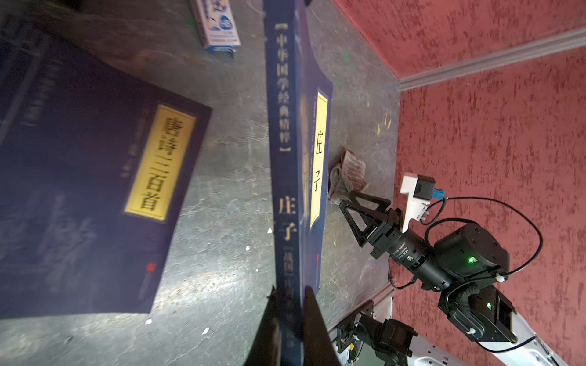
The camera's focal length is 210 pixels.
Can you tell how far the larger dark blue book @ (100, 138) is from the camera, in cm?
16.5
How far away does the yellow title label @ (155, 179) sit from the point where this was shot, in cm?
18.2
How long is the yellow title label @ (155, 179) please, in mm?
92
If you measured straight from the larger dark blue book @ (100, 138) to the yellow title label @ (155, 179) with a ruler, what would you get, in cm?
4.9
